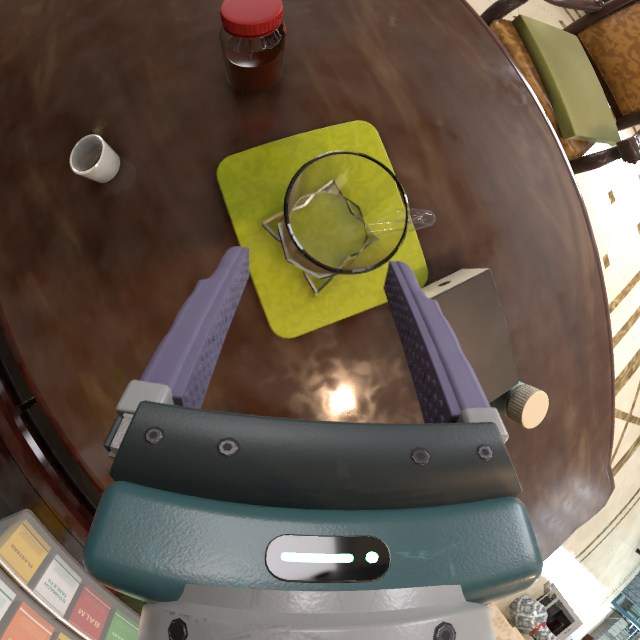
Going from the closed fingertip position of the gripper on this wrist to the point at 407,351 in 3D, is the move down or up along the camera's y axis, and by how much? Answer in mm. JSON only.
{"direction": "down", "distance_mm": 39}

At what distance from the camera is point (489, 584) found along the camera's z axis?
0.116ft

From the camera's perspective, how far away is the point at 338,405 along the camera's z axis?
1.152ft

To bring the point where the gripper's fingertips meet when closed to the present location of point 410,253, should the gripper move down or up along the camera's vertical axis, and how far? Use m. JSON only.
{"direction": "up", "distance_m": 0.044}

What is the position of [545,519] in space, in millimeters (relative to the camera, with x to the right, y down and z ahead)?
(444, 393, 450)

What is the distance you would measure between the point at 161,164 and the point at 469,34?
18.46 inches

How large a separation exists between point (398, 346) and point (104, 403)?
345 mm

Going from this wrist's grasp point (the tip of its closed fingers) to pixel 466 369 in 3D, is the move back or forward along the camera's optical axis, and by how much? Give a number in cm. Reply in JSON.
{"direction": "back", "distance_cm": 7.0}

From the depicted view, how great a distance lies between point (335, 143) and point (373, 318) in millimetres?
192

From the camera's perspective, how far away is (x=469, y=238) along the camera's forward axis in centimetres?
35.0

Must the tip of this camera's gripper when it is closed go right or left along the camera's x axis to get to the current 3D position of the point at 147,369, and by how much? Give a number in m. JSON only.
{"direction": "left", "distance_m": 0.048}

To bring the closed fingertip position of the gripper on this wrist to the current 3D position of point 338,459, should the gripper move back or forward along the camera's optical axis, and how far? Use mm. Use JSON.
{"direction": "back", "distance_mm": 110}

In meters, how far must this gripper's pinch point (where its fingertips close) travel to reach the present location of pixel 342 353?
0.19

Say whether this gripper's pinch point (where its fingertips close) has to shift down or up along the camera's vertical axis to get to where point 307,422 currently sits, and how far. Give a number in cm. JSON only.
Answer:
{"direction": "down", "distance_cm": 4.7}

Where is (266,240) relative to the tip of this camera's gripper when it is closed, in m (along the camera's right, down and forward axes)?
(-0.052, -0.051, 0.146)

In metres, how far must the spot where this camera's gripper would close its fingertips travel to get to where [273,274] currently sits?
0.16

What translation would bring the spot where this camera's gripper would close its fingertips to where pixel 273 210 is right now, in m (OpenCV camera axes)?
(-0.045, -0.082, 0.143)

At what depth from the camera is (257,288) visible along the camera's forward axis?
0.32 meters

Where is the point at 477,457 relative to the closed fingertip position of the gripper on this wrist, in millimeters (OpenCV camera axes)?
(33, 55, -108)

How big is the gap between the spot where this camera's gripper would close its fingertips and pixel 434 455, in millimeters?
123
